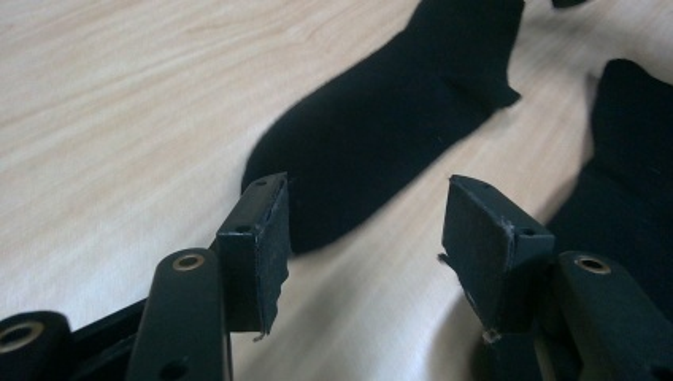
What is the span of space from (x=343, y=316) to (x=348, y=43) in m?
0.168

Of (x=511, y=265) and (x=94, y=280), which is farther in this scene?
(x=94, y=280)

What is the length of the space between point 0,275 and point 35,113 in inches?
3.05

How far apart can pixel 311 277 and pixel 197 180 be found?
6.8 centimetres

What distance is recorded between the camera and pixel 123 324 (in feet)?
0.217

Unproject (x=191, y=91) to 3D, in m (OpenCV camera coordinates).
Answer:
(-0.077, -0.053, 0.181)

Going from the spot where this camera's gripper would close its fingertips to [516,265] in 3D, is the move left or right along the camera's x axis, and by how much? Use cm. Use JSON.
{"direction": "right", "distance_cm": 2.9}

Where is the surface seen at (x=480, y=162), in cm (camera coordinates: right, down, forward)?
(8.0, -1.6, 19.1)

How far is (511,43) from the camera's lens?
0.252m

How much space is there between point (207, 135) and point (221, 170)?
0.071 ft

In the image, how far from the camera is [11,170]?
0.475 feet

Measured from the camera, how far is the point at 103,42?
7.41 inches

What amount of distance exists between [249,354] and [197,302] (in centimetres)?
7.9

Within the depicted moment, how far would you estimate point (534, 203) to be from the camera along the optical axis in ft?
0.601

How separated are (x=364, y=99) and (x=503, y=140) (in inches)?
3.39

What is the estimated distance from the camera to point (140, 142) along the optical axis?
161 mm

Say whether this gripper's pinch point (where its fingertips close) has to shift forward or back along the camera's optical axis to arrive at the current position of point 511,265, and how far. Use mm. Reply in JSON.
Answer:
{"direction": "back", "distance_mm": 40}

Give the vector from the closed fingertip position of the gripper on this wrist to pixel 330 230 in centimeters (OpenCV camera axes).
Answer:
(-1.2, 1.0, 4.1)

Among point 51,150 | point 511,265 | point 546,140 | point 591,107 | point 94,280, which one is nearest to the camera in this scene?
point 511,265

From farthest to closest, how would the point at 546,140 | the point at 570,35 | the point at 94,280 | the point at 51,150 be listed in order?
the point at 570,35 > the point at 546,140 > the point at 51,150 > the point at 94,280

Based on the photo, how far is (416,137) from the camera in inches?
7.52

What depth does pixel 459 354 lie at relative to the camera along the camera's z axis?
0.139 m

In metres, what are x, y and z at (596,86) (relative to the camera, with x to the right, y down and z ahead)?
(0.187, -0.075, 0.246)

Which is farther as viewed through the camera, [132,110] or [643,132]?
[643,132]

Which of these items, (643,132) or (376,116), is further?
(643,132)

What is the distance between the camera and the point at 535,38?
26.3 centimetres

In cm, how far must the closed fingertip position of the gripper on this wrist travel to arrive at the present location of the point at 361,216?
4.8
